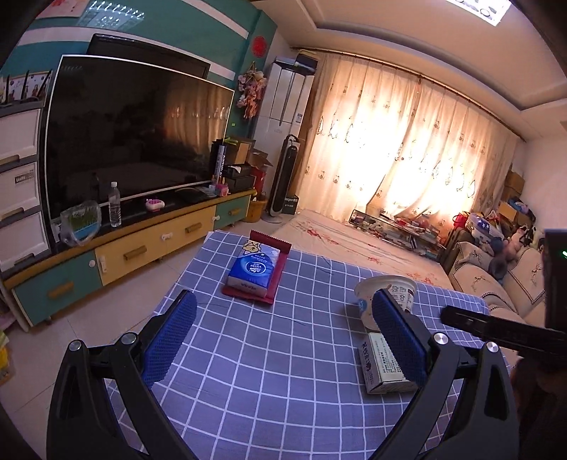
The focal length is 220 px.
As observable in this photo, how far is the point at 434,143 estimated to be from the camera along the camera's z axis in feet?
6.681

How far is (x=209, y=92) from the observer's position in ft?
4.520

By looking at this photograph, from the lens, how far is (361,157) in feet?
8.097

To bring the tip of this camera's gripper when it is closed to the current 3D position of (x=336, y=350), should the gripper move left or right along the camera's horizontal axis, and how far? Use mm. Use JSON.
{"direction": "right", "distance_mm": 65}

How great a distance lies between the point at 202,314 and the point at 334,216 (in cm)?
268.9

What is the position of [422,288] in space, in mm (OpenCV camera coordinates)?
(276, 108, 353)

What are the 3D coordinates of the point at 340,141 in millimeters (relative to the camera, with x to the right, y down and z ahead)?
(738, -1159, 2497)

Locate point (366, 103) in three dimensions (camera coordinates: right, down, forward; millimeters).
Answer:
(1056, -1623, 2219)

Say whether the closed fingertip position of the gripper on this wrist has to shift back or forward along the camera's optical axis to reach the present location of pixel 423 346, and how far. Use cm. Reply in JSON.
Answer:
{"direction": "back", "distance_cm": 7.1}

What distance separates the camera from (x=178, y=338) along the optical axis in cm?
8.1

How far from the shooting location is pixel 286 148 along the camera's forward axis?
2161 mm

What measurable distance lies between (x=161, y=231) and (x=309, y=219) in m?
1.538

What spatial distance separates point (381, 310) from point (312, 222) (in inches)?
85.59

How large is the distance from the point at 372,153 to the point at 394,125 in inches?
19.17

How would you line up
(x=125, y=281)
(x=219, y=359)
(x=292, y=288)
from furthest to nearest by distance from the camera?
(x=125, y=281) > (x=292, y=288) > (x=219, y=359)

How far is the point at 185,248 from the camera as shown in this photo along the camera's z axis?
4.926ft

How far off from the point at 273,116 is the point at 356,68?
1329mm

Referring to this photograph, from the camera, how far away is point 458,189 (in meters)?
2.063

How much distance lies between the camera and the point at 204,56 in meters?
1.325

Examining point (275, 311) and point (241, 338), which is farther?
point (275, 311)

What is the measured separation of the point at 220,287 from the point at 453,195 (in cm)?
298.0

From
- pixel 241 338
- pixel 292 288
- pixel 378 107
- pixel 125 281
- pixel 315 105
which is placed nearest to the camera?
pixel 241 338

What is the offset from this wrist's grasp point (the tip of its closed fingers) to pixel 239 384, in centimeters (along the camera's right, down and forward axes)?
(-3.9, 10.5, 3.3)

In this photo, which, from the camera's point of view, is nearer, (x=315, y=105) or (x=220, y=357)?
(x=220, y=357)

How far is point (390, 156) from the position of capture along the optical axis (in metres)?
2.334

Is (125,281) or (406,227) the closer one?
(125,281)

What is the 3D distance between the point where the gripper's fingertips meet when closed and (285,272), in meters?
0.204
